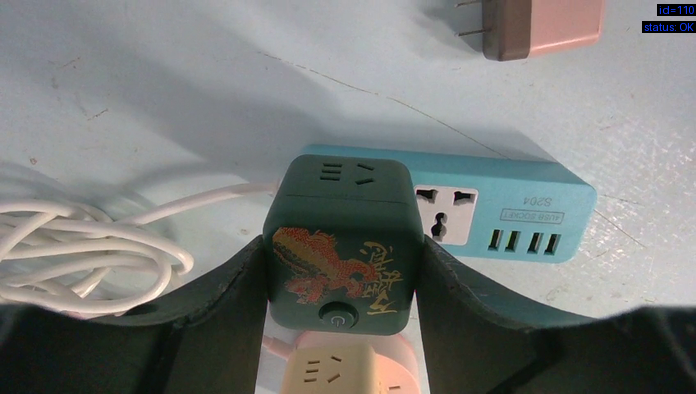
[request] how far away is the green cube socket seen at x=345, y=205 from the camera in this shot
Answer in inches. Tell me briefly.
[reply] Roughly 4.9 inches.
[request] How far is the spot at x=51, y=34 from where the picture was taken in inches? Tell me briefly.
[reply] Close to 7.2 inches.
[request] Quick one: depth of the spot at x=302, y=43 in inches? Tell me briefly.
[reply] Roughly 7.1 inches.
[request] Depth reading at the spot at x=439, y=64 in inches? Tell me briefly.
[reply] Approximately 7.2 inches.
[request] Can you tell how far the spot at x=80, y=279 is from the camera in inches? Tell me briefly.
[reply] Somewhere near 9.0 inches.
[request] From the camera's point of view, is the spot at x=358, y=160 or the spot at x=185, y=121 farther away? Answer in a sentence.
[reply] That's the spot at x=185, y=121.
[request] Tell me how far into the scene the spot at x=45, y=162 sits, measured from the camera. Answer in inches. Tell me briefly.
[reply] Maybe 8.5 inches.
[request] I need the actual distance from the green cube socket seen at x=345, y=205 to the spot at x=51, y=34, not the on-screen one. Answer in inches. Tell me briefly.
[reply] About 7.4 inches, straight-line.
